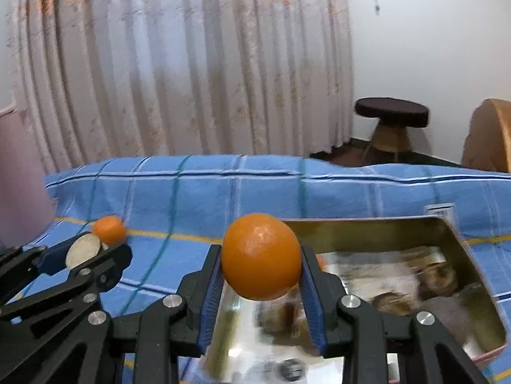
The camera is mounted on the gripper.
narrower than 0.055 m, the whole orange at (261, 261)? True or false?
True

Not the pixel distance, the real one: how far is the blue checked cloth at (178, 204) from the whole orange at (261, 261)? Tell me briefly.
Approximately 0.230 m.

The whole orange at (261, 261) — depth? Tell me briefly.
Close to 0.098 m.

